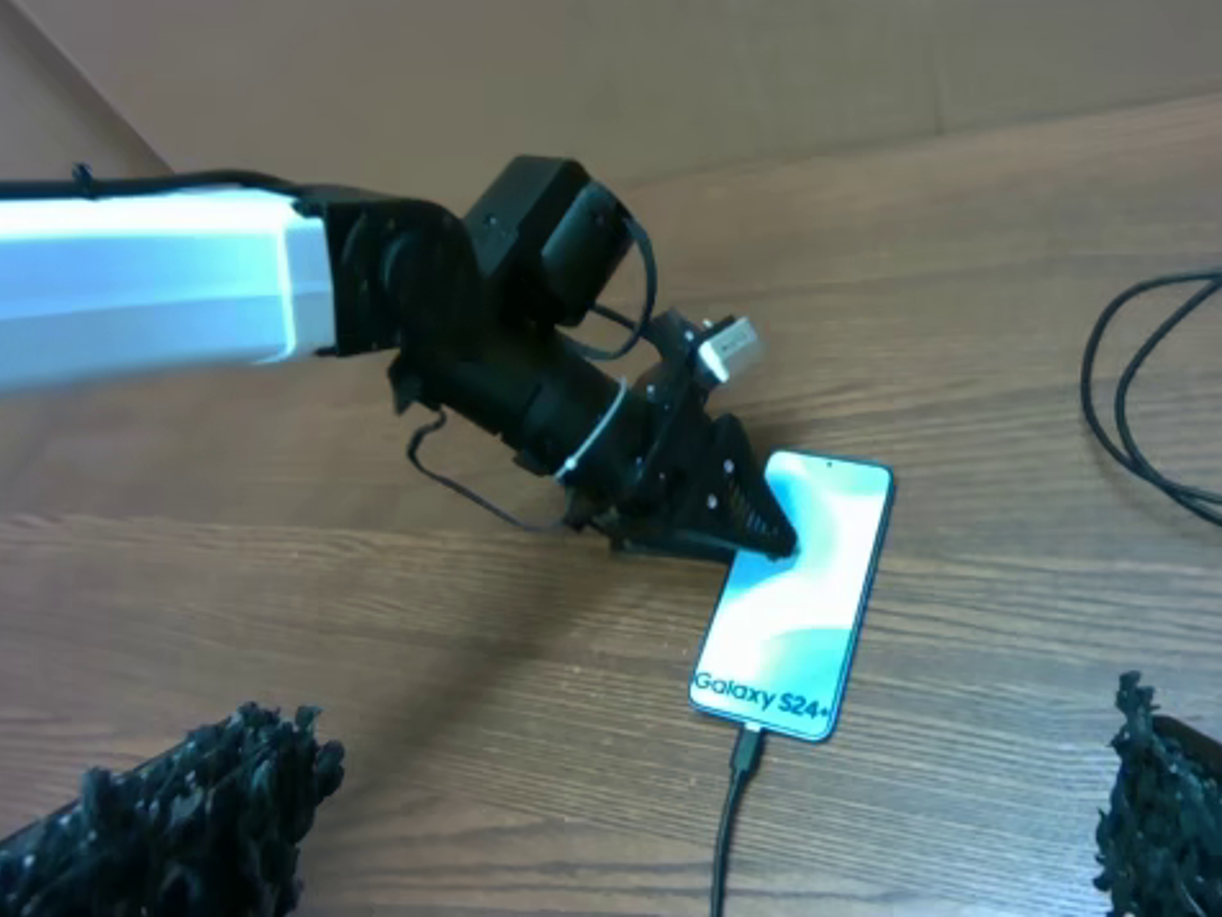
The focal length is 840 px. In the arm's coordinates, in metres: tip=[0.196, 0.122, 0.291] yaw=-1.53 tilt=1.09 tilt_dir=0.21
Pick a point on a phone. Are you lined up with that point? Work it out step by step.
Phone: at (784, 633)
Going straight down, the gripper lands: below the image
Offset right in the image ≈ -0.069 m
Offset up in the image ≈ 0.154 m
Image right, in the arm's axes = (cos(yaw), sin(yaw)) = (cos(-1.53), sin(-1.53)) = (0.041, -0.999)
Image up, in the arm's axes = (-sin(yaw), cos(yaw)) = (0.999, 0.041)
Move = offset right × image right + offset up × image up = -0.069 × (0.041, -0.999) + 0.154 × (0.999, 0.041) = (0.151, 0.075) m
Goal = tip + move = (0.196, 0.122) + (0.151, 0.075) = (0.347, 0.197) m
Length of the move = √(0.151² + 0.075²) = 0.169 m
Lined up (within 0.02 m)? 0.169 ≥ 0.02, so no
